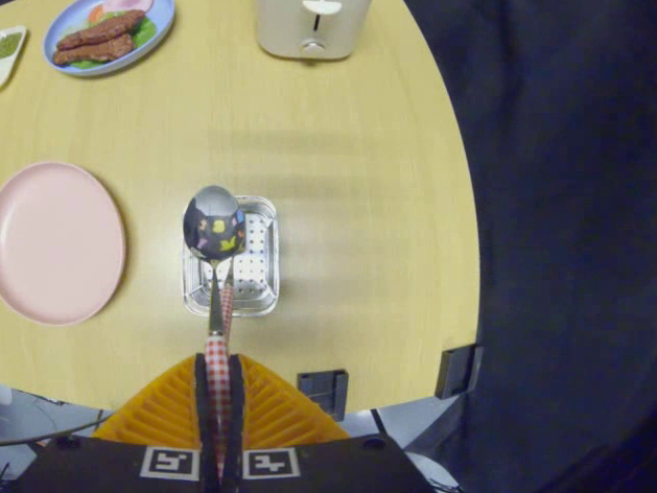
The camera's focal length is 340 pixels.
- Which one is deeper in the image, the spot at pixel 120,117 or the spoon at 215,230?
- The spot at pixel 120,117.
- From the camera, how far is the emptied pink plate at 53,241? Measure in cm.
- 28.8 centimetres.
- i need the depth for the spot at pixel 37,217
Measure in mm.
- 281 millimetres.
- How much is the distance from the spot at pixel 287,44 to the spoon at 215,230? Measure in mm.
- 294 millimetres.
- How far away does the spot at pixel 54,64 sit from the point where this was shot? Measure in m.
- 0.263 metres.
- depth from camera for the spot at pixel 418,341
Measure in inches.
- 15.4 inches.
